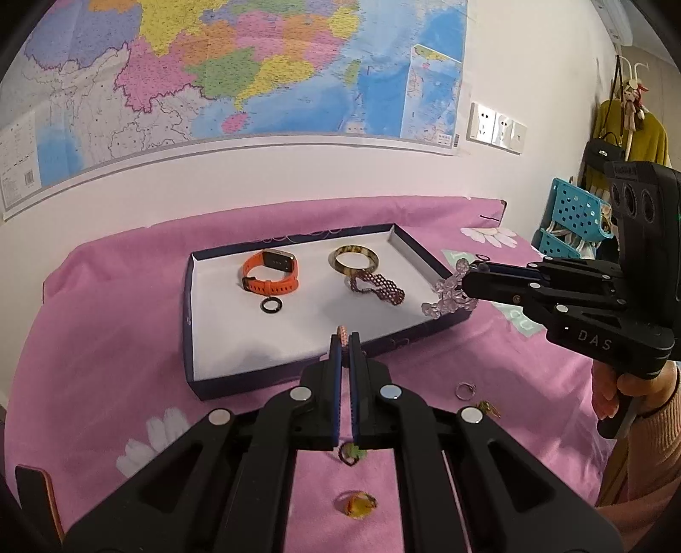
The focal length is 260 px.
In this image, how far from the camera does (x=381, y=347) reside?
23.0 cm

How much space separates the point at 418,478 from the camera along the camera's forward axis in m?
0.046

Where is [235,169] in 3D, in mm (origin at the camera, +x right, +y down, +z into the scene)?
(-160, -156, 345)

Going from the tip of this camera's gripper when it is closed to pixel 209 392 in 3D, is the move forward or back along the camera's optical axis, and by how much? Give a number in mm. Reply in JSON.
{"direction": "forward", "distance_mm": 44}

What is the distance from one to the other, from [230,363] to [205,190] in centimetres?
26.4

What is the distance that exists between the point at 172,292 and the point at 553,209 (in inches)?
47.31

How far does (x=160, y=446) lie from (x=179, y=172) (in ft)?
1.134

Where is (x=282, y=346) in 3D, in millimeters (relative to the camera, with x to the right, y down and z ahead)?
(-56, 68, 237)

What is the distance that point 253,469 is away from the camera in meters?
0.047

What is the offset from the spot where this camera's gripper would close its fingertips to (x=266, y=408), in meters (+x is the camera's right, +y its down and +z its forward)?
(-0.024, 0.007, -0.059)

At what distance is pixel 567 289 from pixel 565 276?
1.0cm

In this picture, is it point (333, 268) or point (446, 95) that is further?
point (446, 95)

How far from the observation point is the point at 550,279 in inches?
5.64

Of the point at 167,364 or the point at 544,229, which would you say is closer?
the point at 167,364

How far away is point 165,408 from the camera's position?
6.40 inches

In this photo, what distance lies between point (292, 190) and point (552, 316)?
38.9 cm

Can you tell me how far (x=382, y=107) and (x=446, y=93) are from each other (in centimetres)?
15.4

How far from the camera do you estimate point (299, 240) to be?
0.349 m

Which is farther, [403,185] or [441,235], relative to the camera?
[403,185]

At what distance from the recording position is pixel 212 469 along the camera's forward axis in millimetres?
46

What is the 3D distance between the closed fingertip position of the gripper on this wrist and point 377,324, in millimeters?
149

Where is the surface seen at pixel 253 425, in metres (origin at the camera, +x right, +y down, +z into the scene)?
(-0.028, 0.048, 0.069)

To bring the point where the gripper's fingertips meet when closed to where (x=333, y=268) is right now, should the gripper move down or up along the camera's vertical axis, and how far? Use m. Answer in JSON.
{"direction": "up", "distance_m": 0.043}

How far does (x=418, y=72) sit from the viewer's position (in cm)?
35.0

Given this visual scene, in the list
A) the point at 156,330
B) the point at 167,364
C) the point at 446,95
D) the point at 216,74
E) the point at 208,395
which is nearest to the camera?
the point at 208,395

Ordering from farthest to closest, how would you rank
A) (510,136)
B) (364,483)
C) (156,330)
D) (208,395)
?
(510,136)
(156,330)
(208,395)
(364,483)

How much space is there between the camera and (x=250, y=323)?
9.98 inches
